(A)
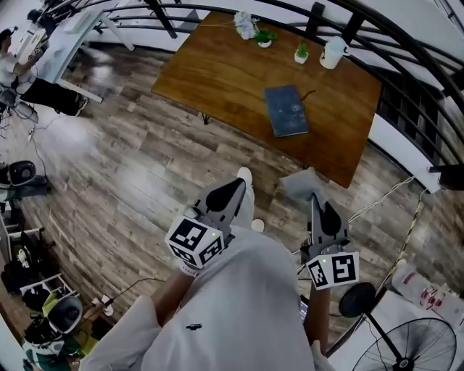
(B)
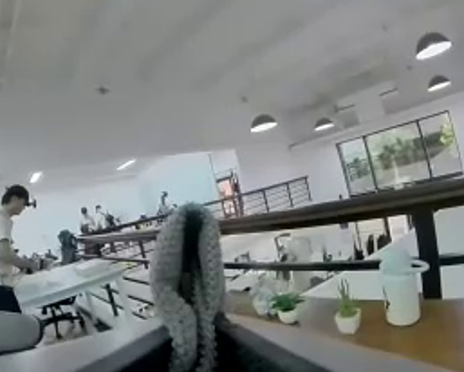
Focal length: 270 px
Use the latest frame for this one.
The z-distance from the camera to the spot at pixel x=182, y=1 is 2.95 m.
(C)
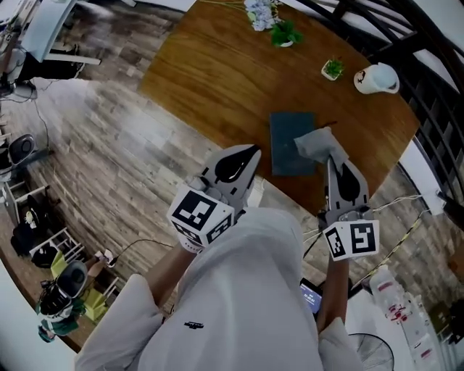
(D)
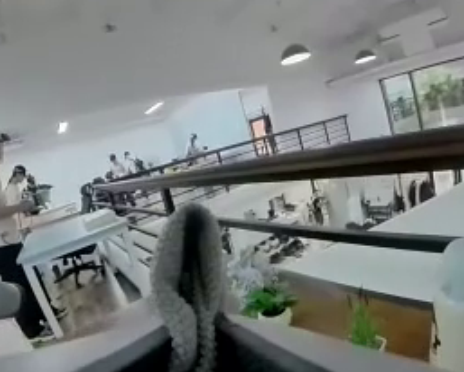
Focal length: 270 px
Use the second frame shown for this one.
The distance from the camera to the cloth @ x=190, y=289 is 0.10 m.
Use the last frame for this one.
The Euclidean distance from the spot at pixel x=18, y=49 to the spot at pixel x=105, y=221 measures 2.98 m.
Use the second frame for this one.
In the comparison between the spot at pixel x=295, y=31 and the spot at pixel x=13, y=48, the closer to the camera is the spot at pixel x=13, y=48.
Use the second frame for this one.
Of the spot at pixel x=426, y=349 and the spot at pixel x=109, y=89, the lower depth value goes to the spot at pixel x=426, y=349.
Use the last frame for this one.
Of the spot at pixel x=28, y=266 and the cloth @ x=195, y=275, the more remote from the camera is the spot at pixel x=28, y=266.
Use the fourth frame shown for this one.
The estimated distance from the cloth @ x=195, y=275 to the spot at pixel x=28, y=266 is 1.92 m.
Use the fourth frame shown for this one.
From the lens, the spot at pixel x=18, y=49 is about 2.79 m away.
